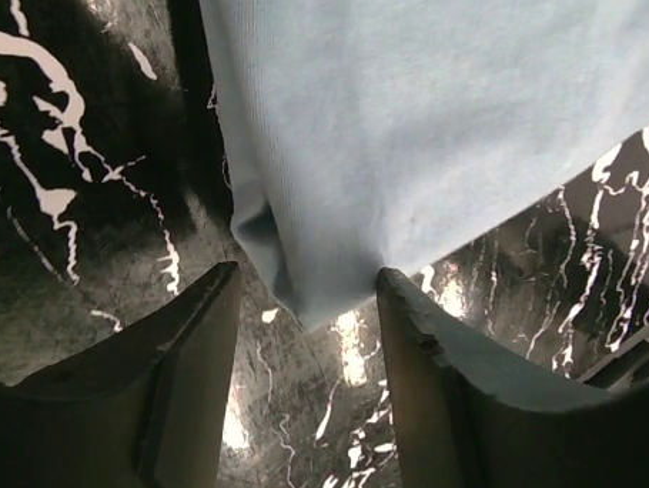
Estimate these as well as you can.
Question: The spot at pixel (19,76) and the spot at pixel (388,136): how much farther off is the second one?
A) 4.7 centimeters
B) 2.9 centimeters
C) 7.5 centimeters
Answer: B) 2.9 centimeters

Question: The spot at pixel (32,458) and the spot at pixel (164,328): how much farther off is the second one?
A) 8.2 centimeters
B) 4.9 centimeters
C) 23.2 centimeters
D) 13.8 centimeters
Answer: B) 4.9 centimeters

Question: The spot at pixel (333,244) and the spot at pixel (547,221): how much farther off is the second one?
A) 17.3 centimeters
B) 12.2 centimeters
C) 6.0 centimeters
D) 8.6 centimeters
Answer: B) 12.2 centimeters

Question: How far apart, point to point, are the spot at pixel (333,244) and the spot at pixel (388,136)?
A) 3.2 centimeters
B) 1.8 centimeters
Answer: A) 3.2 centimeters

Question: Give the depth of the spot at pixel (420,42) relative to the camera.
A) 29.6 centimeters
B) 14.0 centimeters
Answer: B) 14.0 centimeters

